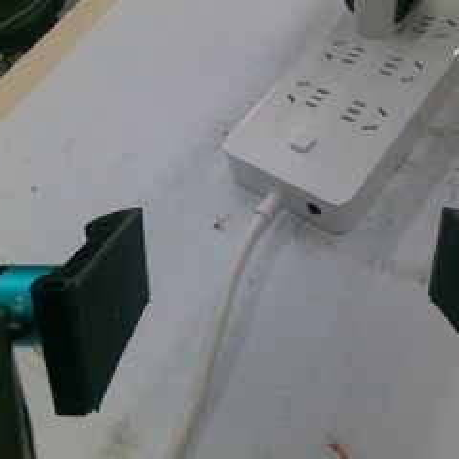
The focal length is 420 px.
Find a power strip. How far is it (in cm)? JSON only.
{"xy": [324, 138], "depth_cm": 23.2}
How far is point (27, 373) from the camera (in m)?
0.230
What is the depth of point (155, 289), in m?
0.241
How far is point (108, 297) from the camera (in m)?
0.086
